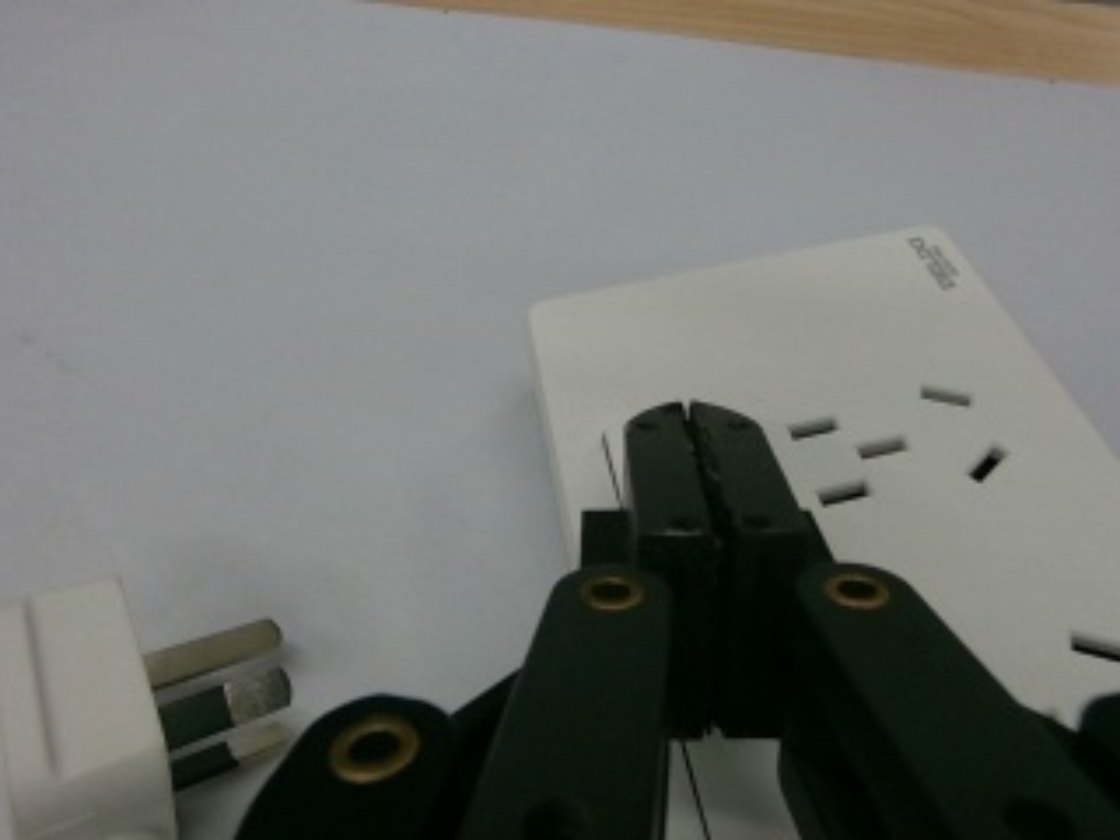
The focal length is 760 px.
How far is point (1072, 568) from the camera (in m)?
0.106
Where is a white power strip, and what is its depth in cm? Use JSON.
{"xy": [848, 341], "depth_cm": 13.4}
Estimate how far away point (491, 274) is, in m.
0.187
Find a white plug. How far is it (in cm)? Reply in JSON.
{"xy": [92, 740], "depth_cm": 9.1}
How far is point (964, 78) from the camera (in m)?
0.226
